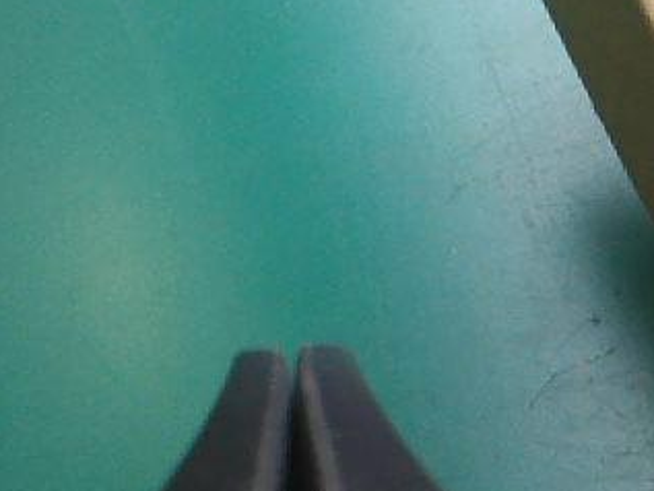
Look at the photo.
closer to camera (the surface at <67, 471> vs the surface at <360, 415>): surface at <360, 415>
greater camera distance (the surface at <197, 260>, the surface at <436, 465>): surface at <197, 260>
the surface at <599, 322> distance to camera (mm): 393
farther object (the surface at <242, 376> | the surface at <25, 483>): surface at <25, 483>
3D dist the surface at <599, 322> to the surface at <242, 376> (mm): 306
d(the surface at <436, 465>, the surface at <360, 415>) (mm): 296
